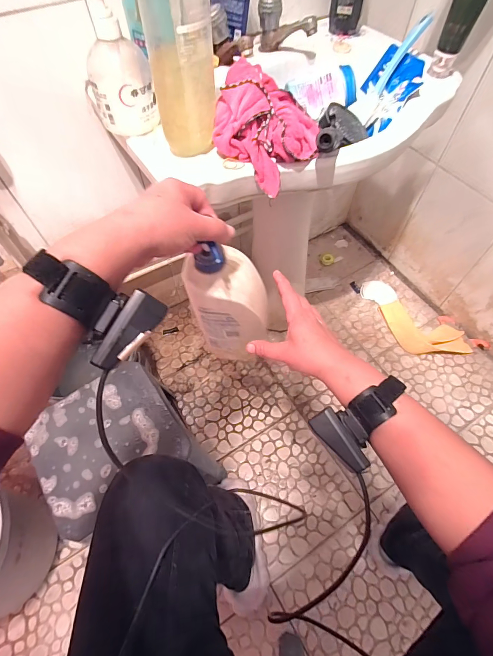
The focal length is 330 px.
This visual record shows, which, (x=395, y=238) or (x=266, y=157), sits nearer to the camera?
(x=266, y=157)

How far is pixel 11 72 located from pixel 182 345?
0.758 m

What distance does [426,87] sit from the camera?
571 millimetres

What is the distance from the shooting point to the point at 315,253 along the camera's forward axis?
1.306 m

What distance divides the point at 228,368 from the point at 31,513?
2.150 ft

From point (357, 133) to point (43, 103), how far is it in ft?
1.831

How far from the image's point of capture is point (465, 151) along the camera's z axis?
0.859m

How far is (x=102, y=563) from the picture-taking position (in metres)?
0.383

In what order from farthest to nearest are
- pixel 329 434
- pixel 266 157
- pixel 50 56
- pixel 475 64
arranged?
pixel 475 64, pixel 50 56, pixel 266 157, pixel 329 434

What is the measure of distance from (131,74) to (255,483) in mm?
903

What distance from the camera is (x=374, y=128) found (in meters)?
0.608

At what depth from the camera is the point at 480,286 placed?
1006 millimetres

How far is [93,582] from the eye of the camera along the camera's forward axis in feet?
1.258

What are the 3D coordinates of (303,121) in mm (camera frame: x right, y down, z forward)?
(82, -294, 476)

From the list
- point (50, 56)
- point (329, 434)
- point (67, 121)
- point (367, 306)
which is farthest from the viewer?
point (367, 306)

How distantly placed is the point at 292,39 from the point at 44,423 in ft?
3.040

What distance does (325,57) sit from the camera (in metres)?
0.637

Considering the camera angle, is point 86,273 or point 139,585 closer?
point 86,273

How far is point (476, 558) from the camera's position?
24.7cm

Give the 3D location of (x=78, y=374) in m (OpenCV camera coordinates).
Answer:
(-0.486, 0.135, 0.963)

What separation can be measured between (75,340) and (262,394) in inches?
32.51

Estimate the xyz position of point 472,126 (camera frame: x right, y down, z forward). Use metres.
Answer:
(0.553, -0.495, 0.818)
